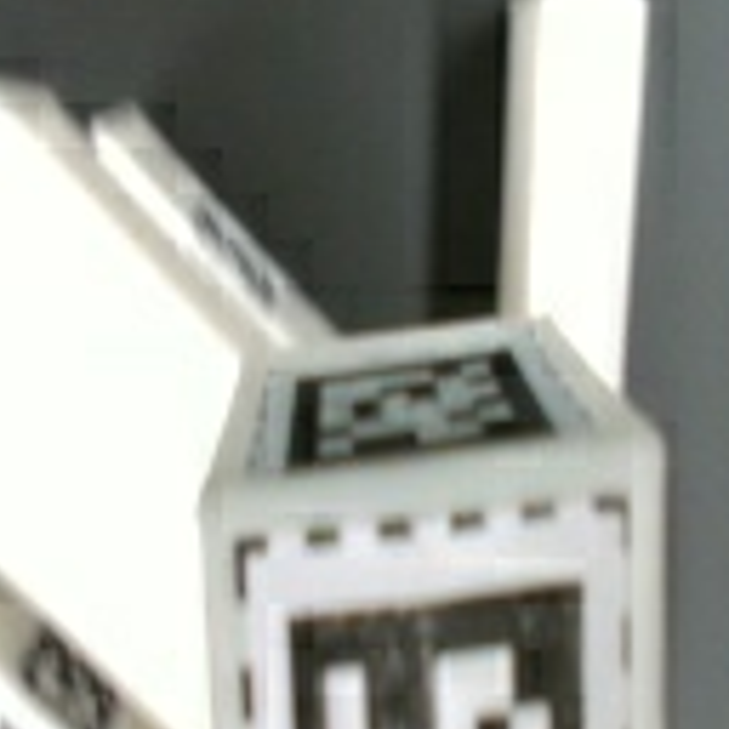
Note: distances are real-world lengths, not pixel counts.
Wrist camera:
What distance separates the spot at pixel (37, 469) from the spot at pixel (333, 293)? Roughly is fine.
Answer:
approx 11cm
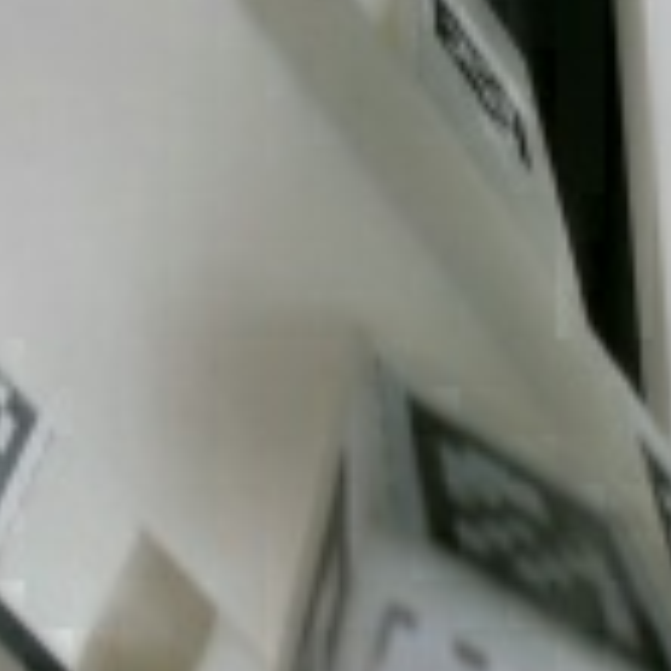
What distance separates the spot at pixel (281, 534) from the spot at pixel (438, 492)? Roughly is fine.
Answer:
approx 3cm
